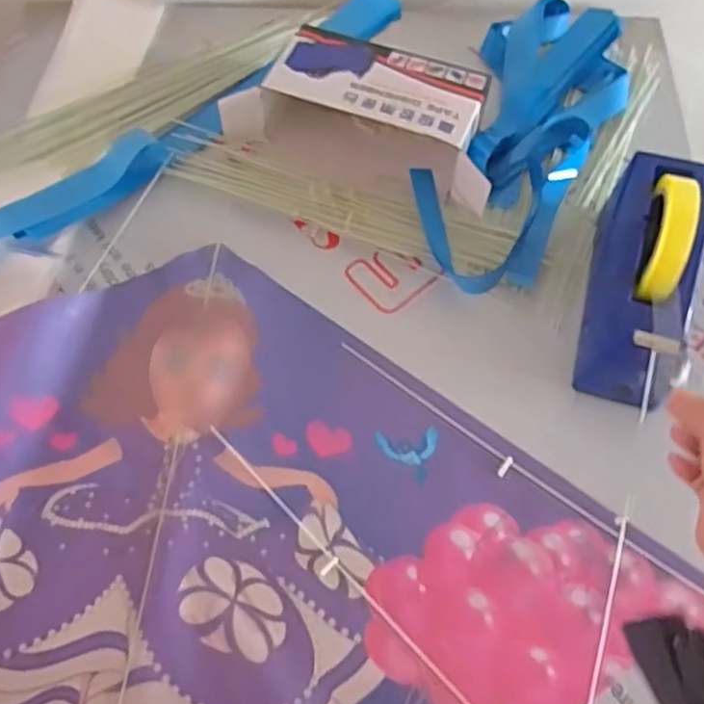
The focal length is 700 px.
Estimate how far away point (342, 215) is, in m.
0.695
